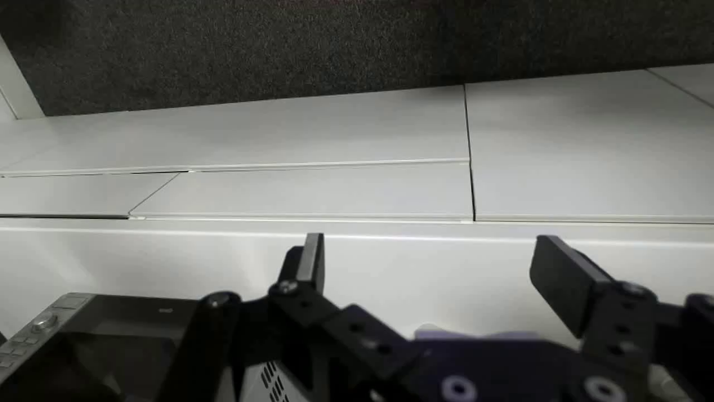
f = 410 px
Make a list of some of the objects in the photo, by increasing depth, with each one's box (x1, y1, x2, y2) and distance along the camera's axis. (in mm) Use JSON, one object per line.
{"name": "white cabinet", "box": [132, 162, 472, 221], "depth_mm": 630}
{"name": "silver microwave oven", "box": [0, 293, 303, 402], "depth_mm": 635}
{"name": "white cabinet", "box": [467, 71, 714, 223], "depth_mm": 684}
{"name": "white cabinet", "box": [0, 174, 175, 217], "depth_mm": 782}
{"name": "white cabinet", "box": [4, 86, 469, 175], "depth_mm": 920}
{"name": "white cabinet", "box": [650, 64, 714, 105], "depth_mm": 982}
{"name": "white cabinet", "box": [0, 113, 121, 175], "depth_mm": 1293}

